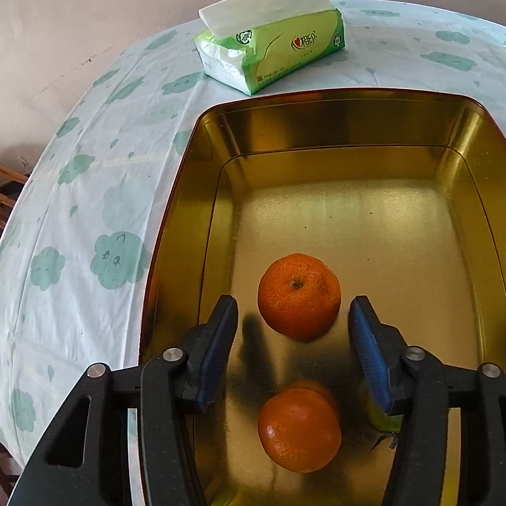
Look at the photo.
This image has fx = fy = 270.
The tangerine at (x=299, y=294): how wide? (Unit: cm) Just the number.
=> 3.7
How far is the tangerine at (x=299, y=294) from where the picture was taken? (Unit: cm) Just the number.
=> 10.9
